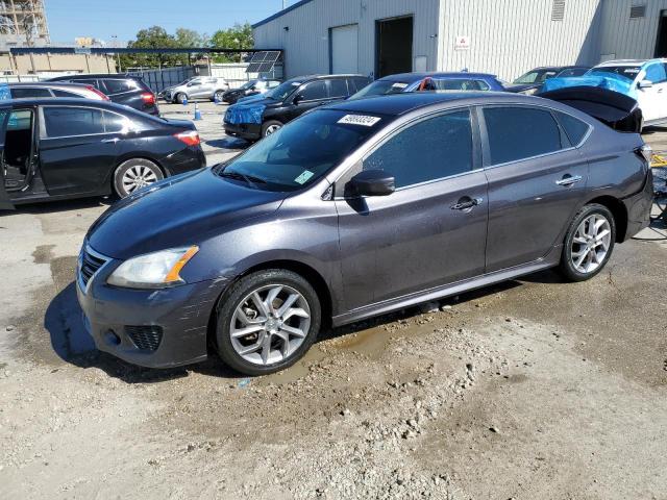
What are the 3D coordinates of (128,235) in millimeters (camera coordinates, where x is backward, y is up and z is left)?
(-3336, 86, 1251)

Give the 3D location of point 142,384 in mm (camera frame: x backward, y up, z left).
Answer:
(-3350, -828, 1173)

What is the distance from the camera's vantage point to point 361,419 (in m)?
3.00

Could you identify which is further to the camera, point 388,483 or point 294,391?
point 294,391

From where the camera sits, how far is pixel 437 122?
3.86m

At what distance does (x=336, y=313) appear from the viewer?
354 centimetres

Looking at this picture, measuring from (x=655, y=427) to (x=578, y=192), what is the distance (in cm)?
207

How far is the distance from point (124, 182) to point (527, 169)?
548cm

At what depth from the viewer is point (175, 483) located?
2551 mm

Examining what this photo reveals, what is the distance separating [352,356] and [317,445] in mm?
924

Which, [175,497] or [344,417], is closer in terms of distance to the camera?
[175,497]

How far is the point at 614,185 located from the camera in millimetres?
4605

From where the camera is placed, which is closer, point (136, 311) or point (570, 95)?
point (136, 311)

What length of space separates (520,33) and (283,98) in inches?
583

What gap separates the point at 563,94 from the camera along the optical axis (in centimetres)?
632

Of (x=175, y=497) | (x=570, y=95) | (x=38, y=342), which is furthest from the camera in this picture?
(x=570, y=95)

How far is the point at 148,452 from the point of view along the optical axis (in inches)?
109

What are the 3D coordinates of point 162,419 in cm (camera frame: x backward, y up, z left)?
(-303, -94, 95)

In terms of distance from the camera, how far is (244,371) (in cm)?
336

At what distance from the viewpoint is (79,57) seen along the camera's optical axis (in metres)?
57.7

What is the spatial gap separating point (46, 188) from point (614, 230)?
21.7 ft

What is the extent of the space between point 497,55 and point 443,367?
73.1 feet

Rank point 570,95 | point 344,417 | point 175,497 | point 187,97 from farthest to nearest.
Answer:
point 187,97 > point 570,95 > point 344,417 > point 175,497
